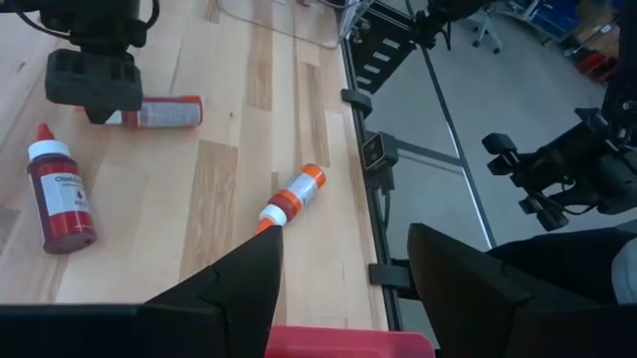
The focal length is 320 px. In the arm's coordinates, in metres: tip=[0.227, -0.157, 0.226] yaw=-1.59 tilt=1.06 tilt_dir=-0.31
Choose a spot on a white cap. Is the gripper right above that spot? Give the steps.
White cap: at (45, 147)
Where the gripper would land: (210, 349)
Error right in the image ≈ -0.175 m
Error up in the image ≈ 0.138 m
Image right, in the arm's axes = (cos(yaw), sin(yaw)) = (cos(-1.59), sin(-1.59)) = (-0.019, -1.000)
Image up, in the arm's axes = (-sin(yaw), cos(yaw)) = (1.000, -0.019)
Move = error right × image right + error up × image up = -0.175 × (-0.019, -1.000) + 0.138 × (1.000, -0.019) = (0.141, 0.172) m
Target = tip + move = (0.227, -0.157) + (0.141, 0.172) = (0.368, 0.015) m
Length of the move = √(0.141² + 0.172²) = 0.222 m
Lined up (within 0.02 m)? 0.222 ≥ 0.02, so no
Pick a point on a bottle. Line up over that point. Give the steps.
Bottle: at (52, 168)
Where the gripper would land: (210, 349)
Error right in the image ≈ -0.161 m
Error up in the image ≈ 0.118 m
Image right, in the arm's axes = (cos(yaw), sin(yaw)) = (cos(-1.59), sin(-1.59)) = (-0.019, -1.000)
Image up, in the arm's axes = (-sin(yaw), cos(yaw)) = (1.000, -0.019)
Move = error right × image right + error up × image up = -0.161 × (-0.019, -1.000) + 0.118 × (1.000, -0.019) = (0.121, 0.159) m
Target = tip + move = (0.227, -0.157) + (0.121, 0.159) = (0.348, 0.002) m
Length of the move = √(0.121² + 0.159²) = 0.200 m
Lined up before moving (within 0.02 m)? 0.200 ≥ 0.02, so no
